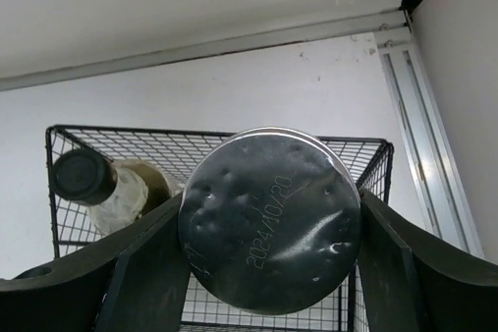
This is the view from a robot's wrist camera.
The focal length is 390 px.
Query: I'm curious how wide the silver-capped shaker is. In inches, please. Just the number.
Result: 2.2
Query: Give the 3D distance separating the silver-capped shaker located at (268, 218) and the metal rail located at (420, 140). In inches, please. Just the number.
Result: 18.3
